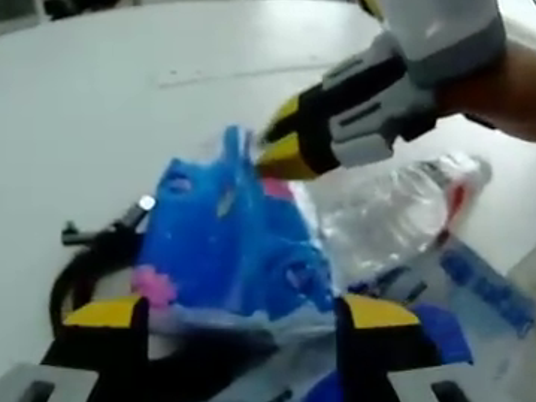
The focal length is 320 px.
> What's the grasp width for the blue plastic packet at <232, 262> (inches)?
3.6 in
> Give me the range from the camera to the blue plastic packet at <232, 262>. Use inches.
5.6 in
